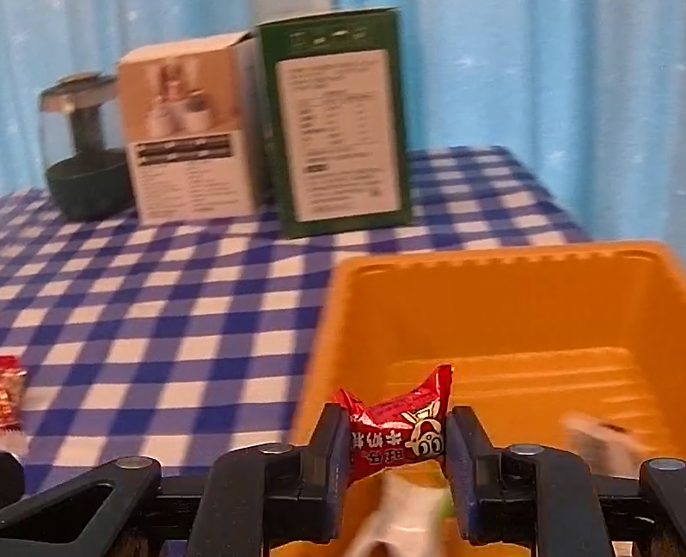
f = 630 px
[request] Point (24, 519) nearer to the lens than point (414, 149)? (yes/no)
[reply] Yes.
[request] Ranking point (365, 12) and point (112, 218) by distance from the camera, which comes out farther?
[reply] Point (112, 218).
[request] How far is point (163, 231) from point (112, 218)? Use millimetres.
[reply] About 109 mm.
[request] What is the true 3D distance from point (414, 149) to point (24, 519)? Use millimetres.
[reply] About 834 mm.
[request] which is nearer, point (163, 231) or point (425, 278)
[reply] Point (425, 278).
